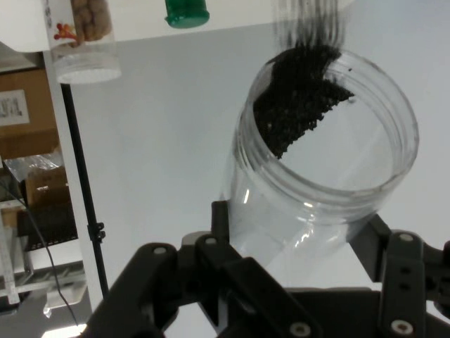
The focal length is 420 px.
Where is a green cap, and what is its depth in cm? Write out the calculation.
Pixel: (185, 13)
Edge pixels: (167, 14), (209, 14)
Apparent size = 209 - 167 = 42 px
Physical size ≈ 3.4 cm
Distance = focal length · physical size / apparent size = 420 · 3.4 / 42 = 34.0 cm
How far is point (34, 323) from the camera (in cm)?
320.2
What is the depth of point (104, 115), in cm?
104.7
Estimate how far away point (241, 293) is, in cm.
10.8
